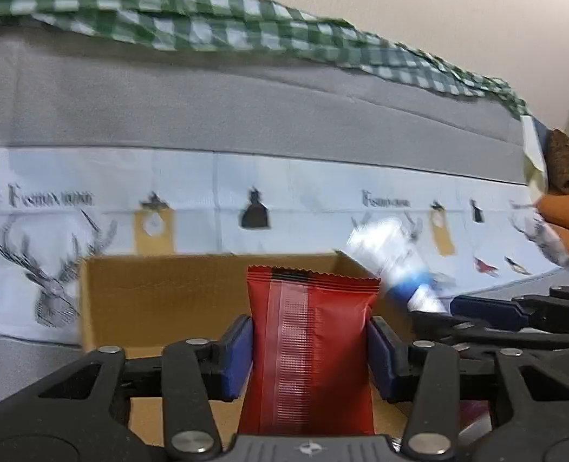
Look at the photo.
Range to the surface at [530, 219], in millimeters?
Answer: Approx. 1083 mm.
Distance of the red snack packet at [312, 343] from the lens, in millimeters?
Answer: Approx. 140 mm.
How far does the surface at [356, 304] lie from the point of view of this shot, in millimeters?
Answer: Approx. 147 mm.
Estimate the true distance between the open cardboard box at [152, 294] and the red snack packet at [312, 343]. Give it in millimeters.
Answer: Approx. 257 mm.
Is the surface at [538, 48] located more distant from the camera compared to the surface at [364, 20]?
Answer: Yes.
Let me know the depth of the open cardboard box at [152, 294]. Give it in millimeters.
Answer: Approx. 358 mm.
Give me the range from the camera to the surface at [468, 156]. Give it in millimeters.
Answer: Approx. 968 mm.
